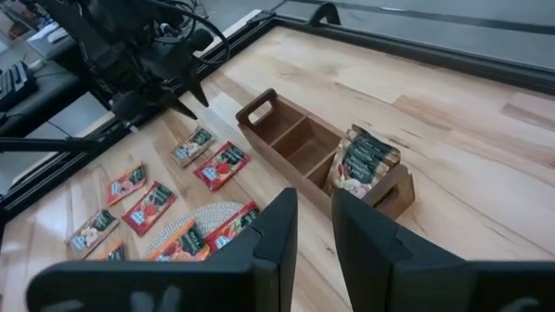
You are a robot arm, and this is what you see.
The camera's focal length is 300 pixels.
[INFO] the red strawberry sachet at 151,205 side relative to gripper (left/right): Left.
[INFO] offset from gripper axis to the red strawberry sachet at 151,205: Left 21.8 centimetres and down 19.3 centimetres.
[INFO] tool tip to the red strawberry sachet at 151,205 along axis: 30.6 centimetres.
